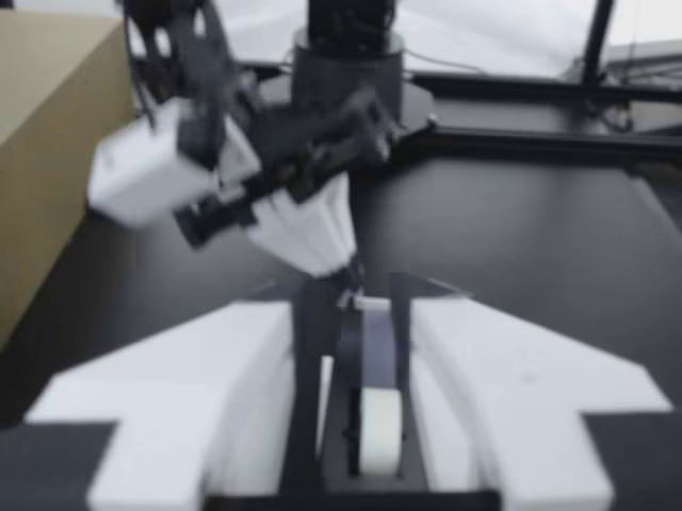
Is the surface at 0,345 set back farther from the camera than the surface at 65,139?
no
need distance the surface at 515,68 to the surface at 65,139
about 60.7 cm
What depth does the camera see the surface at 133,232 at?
about 58.1 cm
